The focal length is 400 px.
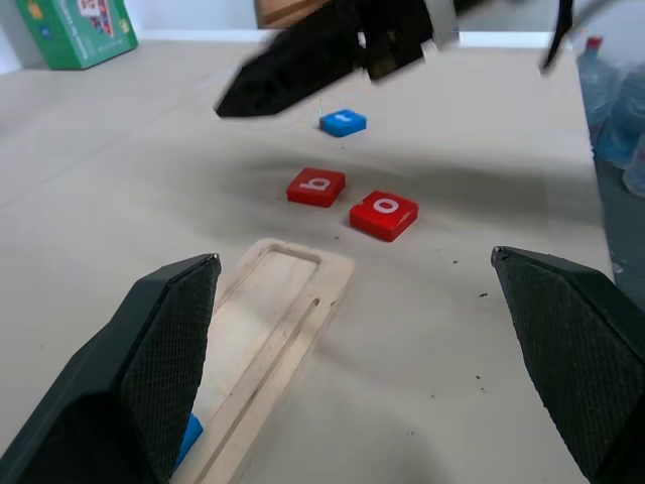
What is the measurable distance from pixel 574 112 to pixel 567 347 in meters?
0.35

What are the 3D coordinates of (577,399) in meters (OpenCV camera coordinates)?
(0.046, 0.028, 0.070)

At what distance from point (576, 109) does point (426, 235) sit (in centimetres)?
23.5

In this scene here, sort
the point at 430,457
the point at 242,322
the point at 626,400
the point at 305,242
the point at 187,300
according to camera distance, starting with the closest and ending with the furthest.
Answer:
the point at 626,400, the point at 187,300, the point at 430,457, the point at 242,322, the point at 305,242

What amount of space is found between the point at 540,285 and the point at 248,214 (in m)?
0.20

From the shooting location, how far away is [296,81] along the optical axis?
0.19 meters

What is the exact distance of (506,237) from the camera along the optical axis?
222 mm

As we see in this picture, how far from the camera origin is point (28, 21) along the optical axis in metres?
0.56

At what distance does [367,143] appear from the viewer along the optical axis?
323 millimetres

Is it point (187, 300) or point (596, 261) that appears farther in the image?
point (596, 261)

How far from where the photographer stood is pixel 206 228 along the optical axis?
0.25 meters

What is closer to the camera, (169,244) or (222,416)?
(222,416)

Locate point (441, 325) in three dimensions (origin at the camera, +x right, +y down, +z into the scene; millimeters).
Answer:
(53, 38, 177)

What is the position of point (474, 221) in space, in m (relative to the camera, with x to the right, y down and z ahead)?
(0.089, -0.012, 0.234)

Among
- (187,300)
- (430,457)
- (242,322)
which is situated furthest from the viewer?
(242,322)

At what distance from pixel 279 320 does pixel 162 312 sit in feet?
0.39

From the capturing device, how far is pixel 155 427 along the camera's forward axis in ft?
0.21

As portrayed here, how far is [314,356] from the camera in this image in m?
0.17

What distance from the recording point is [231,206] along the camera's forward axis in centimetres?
26.4

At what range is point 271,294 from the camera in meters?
0.20

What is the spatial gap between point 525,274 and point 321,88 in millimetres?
142

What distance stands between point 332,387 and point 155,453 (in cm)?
10.0

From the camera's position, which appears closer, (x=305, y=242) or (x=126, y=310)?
(x=126, y=310)
